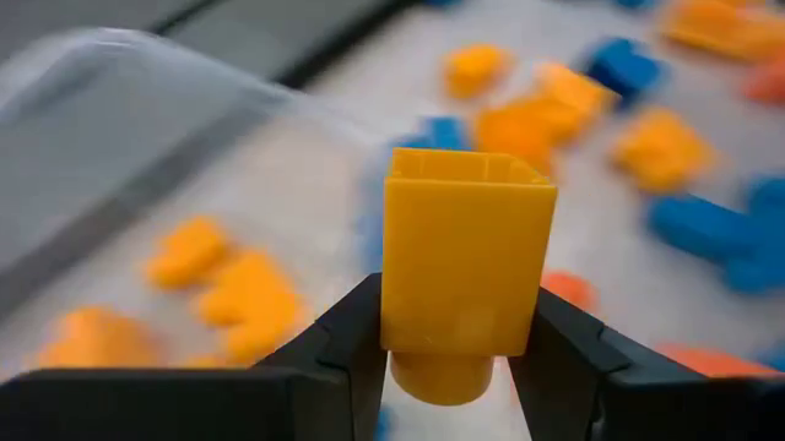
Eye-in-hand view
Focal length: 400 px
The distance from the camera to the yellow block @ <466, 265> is 8 cm.
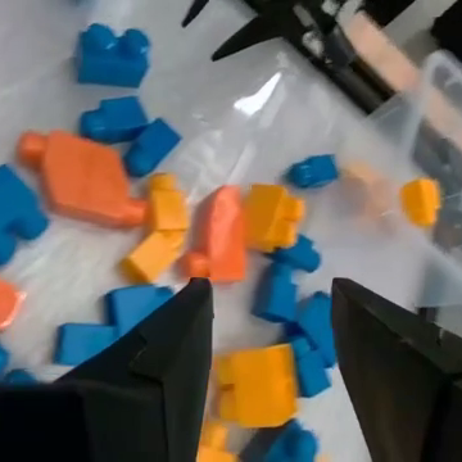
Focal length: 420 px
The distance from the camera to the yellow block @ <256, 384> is 36 cm.
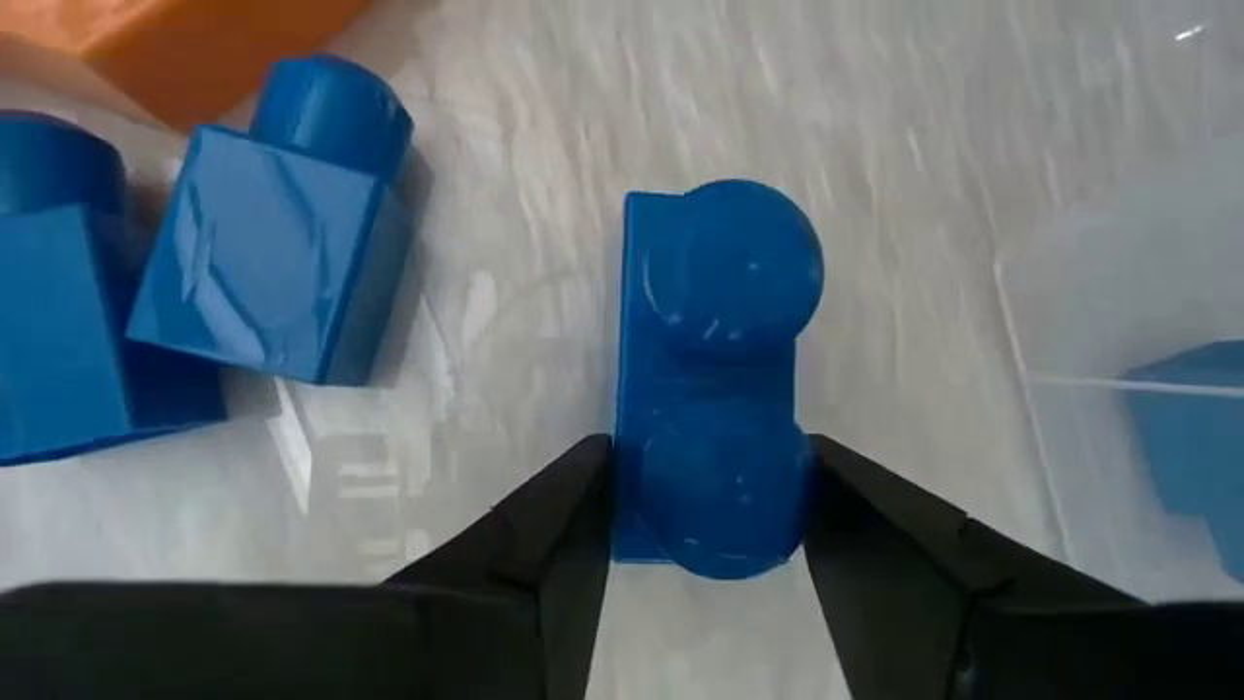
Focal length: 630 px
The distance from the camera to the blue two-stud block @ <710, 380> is 10 cm.
